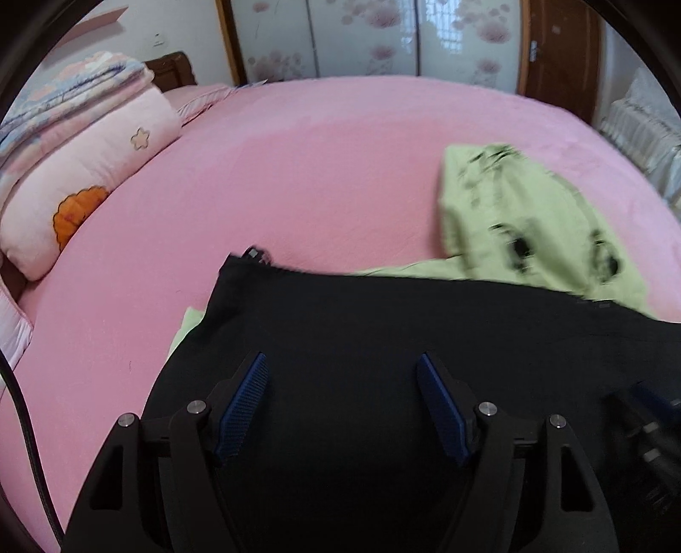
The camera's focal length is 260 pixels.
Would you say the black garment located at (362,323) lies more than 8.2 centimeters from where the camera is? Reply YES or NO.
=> YES
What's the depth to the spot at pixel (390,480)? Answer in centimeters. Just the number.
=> 8.0
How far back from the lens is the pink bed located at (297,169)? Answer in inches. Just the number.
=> 10.9
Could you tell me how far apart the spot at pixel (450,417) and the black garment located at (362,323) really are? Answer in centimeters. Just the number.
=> 6.2
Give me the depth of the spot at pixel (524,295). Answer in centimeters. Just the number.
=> 11.6
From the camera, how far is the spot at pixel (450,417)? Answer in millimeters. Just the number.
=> 70
